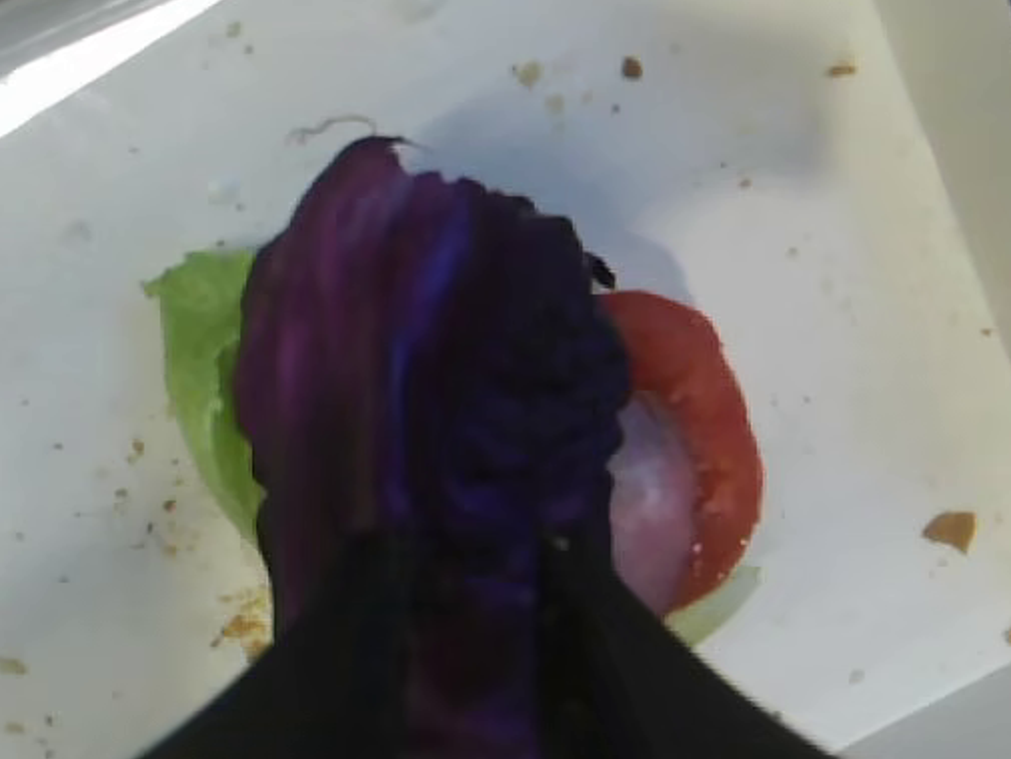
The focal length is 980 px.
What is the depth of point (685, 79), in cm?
17.3
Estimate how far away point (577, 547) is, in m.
0.112
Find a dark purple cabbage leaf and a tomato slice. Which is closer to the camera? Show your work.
Dark purple cabbage leaf: pixel (431, 373), depth ≈ 12.3 cm
Tomato slice: pixel (679, 367), depth ≈ 16.2 cm
Comparison: 12.3 < 16.2
Closer to the camera: dark purple cabbage leaf
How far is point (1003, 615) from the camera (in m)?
0.215
